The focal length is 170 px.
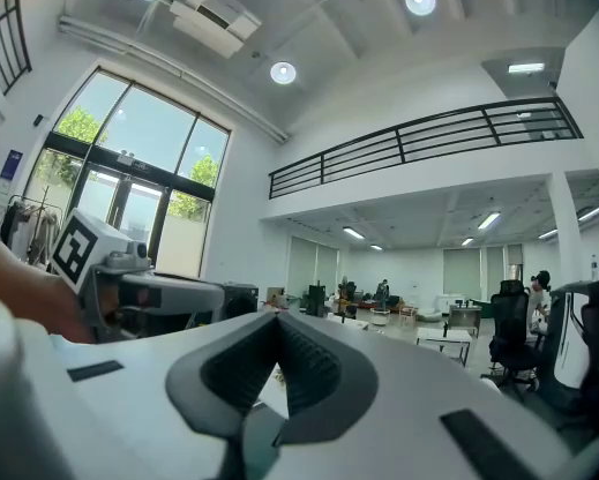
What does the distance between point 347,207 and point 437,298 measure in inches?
245.39

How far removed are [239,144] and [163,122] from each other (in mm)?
1992

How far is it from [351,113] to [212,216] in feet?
13.22

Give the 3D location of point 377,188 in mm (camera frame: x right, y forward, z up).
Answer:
(1268, 2618, 806)

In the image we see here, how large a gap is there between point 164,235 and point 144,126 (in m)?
2.45

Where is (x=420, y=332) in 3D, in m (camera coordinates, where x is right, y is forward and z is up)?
(1.788, 2.162, -1.368)

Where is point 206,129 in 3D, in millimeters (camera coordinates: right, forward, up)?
(-2360, 3575, 2828)

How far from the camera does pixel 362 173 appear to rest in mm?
2839

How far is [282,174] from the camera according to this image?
15.208 ft

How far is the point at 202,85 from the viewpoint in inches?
109.15

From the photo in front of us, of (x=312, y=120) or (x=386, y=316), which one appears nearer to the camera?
(x=312, y=120)

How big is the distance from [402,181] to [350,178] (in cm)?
91.3

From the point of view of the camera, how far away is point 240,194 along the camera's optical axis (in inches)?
163.99

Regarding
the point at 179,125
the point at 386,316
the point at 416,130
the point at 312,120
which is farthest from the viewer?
the point at 386,316

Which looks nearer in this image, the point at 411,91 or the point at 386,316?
the point at 411,91

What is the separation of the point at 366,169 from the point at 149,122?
468.9cm

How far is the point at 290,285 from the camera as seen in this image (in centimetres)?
554.0

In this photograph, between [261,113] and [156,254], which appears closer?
[156,254]

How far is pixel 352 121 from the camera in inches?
134.51

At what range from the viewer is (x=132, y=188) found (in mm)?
2372

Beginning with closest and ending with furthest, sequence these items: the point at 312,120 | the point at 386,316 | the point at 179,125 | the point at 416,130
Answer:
the point at 416,130 < the point at 179,125 < the point at 312,120 < the point at 386,316

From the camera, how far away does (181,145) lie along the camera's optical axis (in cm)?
310.8

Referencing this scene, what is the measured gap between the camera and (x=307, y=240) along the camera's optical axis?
629.3 centimetres
